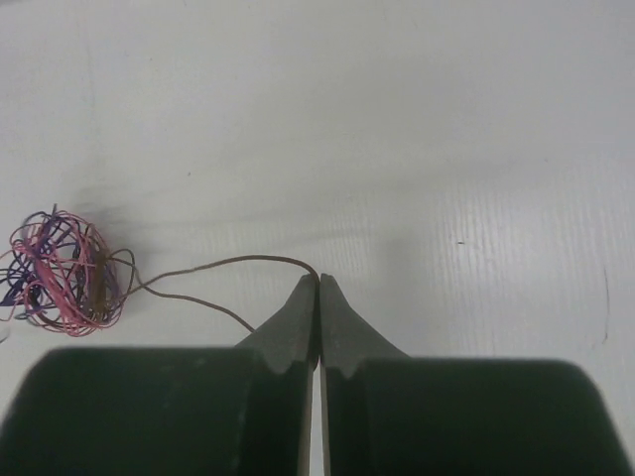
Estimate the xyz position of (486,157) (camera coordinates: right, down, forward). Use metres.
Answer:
(0.114, -0.058, 0.261)

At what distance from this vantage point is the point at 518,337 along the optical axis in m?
0.258

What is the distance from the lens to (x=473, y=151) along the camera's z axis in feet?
0.864

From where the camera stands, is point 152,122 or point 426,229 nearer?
point 426,229

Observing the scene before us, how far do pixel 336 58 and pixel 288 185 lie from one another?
0.101 metres

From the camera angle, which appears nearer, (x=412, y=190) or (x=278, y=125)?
(x=412, y=190)

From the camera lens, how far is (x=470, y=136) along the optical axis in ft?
0.865

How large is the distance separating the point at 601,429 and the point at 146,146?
348 millimetres

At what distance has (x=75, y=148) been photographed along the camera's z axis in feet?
1.105

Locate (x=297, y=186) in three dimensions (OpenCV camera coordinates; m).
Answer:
(-0.016, -0.042, 0.291)

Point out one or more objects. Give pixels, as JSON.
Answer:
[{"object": "dark brown strand", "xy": [228, 262]}]

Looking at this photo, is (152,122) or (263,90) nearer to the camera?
(263,90)

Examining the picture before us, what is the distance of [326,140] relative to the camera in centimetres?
28.6

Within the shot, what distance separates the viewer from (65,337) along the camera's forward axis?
1.119ft

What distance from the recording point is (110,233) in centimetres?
32.9

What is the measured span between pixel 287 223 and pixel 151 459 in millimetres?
267

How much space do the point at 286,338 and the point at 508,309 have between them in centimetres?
22.1

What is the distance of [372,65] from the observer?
0.913ft
